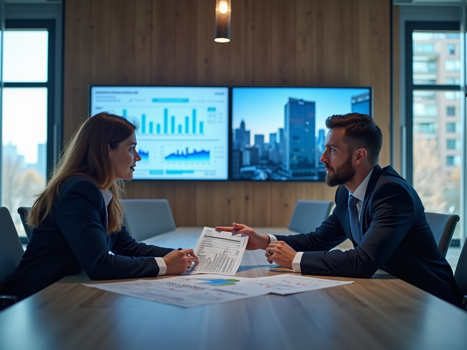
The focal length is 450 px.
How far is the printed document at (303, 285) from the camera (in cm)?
125.7
